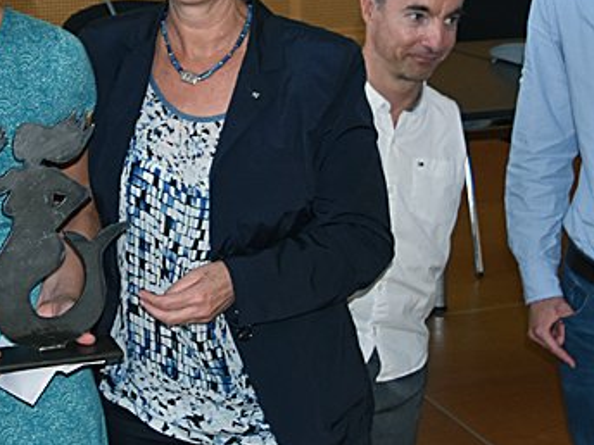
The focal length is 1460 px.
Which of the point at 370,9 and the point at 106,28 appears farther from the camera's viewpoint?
the point at 370,9

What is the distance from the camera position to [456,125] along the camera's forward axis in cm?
295

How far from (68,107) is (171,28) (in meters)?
0.25

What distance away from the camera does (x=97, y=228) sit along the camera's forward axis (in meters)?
2.30

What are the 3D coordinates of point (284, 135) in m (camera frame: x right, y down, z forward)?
(-0.02, -0.13, 2.23)

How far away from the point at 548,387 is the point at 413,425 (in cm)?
158

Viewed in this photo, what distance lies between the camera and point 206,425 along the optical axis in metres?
2.28

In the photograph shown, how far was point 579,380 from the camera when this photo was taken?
9.70 ft

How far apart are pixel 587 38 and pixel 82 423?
1.29 metres

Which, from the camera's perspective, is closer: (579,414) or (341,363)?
(341,363)

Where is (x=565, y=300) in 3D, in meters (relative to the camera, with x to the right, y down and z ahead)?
(0.54, 0.16, 3.01)

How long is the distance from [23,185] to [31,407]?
36cm

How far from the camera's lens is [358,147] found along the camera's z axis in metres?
2.29

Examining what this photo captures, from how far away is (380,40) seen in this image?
287 cm

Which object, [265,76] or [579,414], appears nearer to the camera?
[265,76]

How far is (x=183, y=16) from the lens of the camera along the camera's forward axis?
230 cm

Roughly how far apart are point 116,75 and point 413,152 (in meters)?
0.79

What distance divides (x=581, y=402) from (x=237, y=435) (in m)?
0.94

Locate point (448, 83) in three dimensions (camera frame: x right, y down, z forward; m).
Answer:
(0.48, -0.45, 4.78)

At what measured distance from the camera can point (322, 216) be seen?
2.29 metres

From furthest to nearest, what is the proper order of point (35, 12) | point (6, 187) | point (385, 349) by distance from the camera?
point (35, 12), point (385, 349), point (6, 187)

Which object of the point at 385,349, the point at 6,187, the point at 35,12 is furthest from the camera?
the point at 35,12

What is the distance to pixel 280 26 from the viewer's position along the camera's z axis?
2.30 m
